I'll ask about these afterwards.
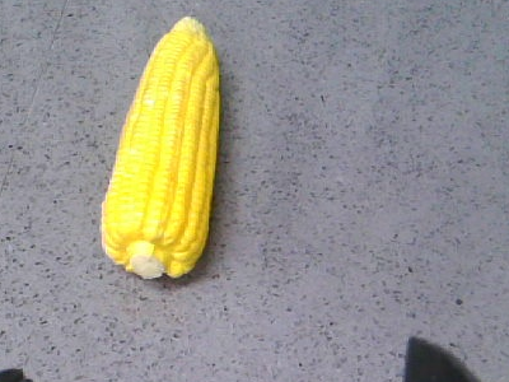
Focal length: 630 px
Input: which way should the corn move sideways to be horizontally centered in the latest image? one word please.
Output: right
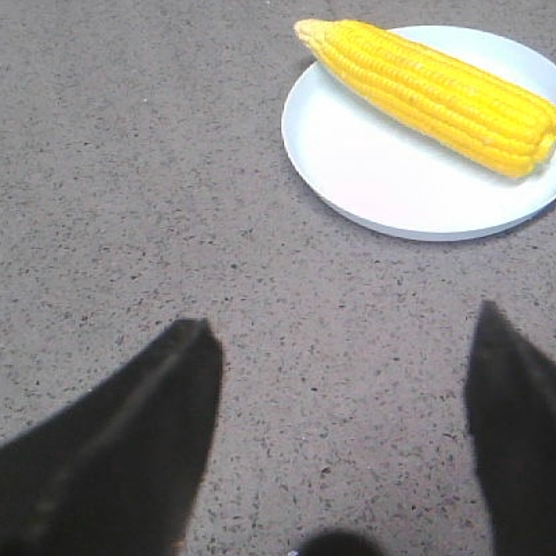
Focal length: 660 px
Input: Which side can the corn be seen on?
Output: right
